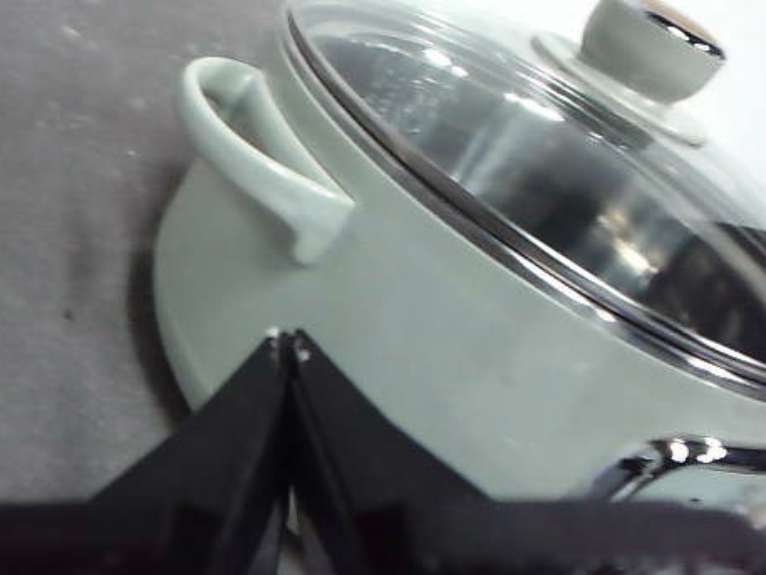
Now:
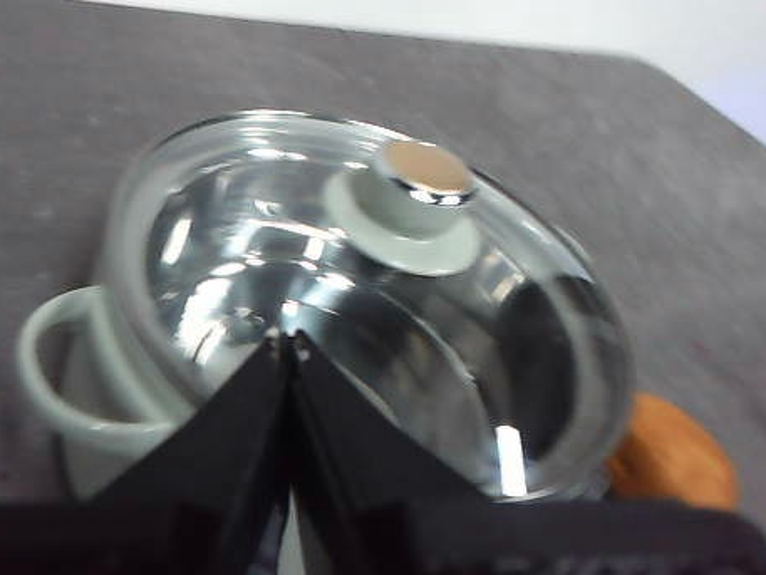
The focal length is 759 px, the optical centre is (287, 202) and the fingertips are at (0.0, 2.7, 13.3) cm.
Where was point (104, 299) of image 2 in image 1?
[268, 81]
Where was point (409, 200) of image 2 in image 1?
[663, 36]
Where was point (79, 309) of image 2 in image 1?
[239, 82]
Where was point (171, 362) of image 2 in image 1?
[374, 119]
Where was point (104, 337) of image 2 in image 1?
[272, 108]
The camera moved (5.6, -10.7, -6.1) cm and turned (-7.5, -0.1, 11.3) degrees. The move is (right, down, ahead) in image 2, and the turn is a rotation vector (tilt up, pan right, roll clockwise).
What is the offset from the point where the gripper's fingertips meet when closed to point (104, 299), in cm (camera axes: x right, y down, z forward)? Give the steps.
Same point in image 1: (268, 81)
Lens distortion: small
Without the rotation = (268, 81) rotated by (7.5, 0.1, -11.3) degrees = (235, -17)
Disparity in y = -17 - 299 = -316 px
Pixels from centre = -17 - 202 = -219 px
Depth = (focal length · move down - pixels from centre · move ahead) / disparity = (759 · (-10.7) - (-219) · (-6.1)) / (-316) = (-8121.3 - 1335.9) / (-316) = -9457.2 / (-316) = 29.9 cm
Right of the camera = (x - centre x) · depth / focal length = (104 - 287) · 29.9 / 759 = -7.2 cm
Down from the camera = (y - centre y) · depth / focal length = (299 - 202) · 29.9 / 759 = 3.8 cm
From the fingertips = (right, down, depth) - fingertips = (-7.2, 3.8, 29.9) - (0.0, 2.7, 13.3) = (-7.2, 1.1, 16.6) cm
Between the fingers? no
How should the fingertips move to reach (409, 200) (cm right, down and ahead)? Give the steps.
Same point in image 1: (663, 36)
Lens distortion: small
Without the rotation = (663, 36) rotated by (7.5, 0.1, -11.3) degrees = (630, -147)
Disparity in y = -147 - 200 = -347 px
Pixels from centre = -147 - 202 = -349 px
Depth = (focal length · move down - pixels from centre · move ahead) / disparity = (759 · (-10.7) - (-349) · (-6.1)) / (-347) = (-8121.3 - 2128.9) / (-347) = -10250.2 / (-347) = 29.5 cm
Right of the camera = (x - centre x) · depth / focal length = (409 - 287) · 29.5 / 759 = 4.7 cm
Down from the camera = (y - centre y) · depth / focal length = (200 - 202) · 29.5 / 759 = -0.1 cm
From the fingertips = (right, down, depth) - fingertips = (4.7, -0.1, 29.5) - (0.0, 2.7, 13.3) = (4.7, -2.8, 16.2) cm
Between the fingers? no
